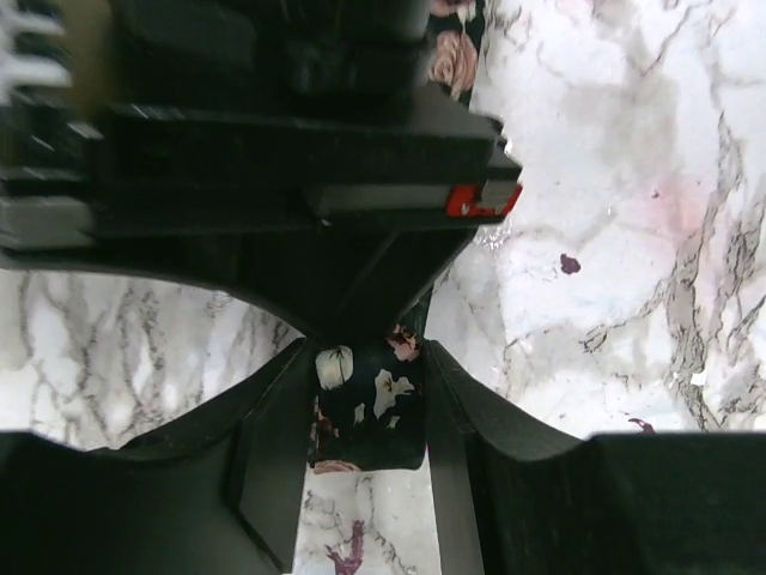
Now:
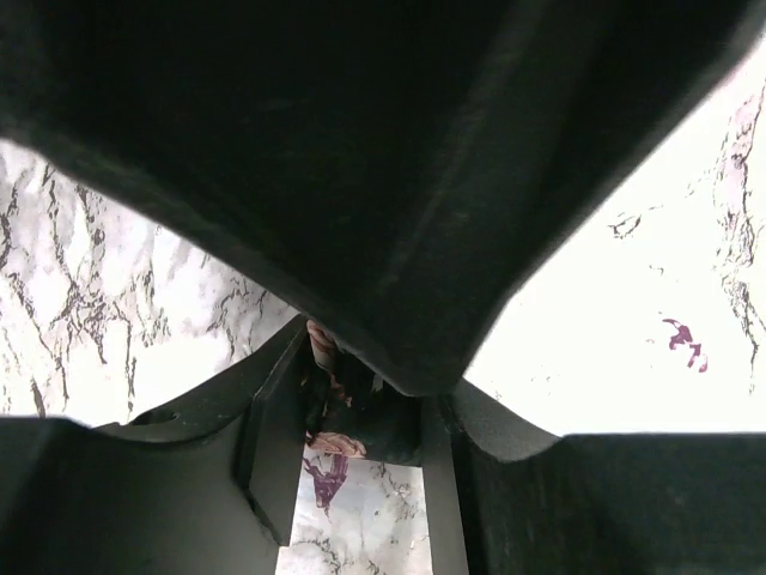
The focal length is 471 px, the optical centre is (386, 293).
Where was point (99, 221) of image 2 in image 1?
[160, 351]
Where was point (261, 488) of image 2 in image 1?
on the gripper
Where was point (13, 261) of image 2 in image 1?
[91, 386]
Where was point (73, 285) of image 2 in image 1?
[138, 404]
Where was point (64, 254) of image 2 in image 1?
[131, 378]
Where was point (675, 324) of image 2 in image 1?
[640, 422]
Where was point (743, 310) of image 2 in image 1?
[698, 409]
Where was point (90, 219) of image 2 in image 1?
[153, 350]
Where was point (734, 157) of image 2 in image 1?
[683, 281]
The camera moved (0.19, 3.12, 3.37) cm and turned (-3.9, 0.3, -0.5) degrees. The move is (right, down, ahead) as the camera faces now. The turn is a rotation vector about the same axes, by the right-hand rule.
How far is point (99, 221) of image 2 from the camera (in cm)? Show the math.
In image 1: (160, 351)
Lens distortion: small
Without the rotation = (160, 351) rotated by (3.9, -0.3, 0.5) degrees = (158, 317)
Disparity in y = 317 - 221 = 96 px
Pixels from centre = 317 - 293 = 24 px
Depth = (focal length * move down - pixels from centre * move ahead) / disparity = (471 * 3.12 - 24 * 3.37) / 96 = (1469.52 - 80.88) / 96 = 1388.64 / 96 = 14.5 cm
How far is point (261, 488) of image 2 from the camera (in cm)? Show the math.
In image 1: it moves with the camera, so can't triangulate
Estimated depth ≈ 8.9 cm
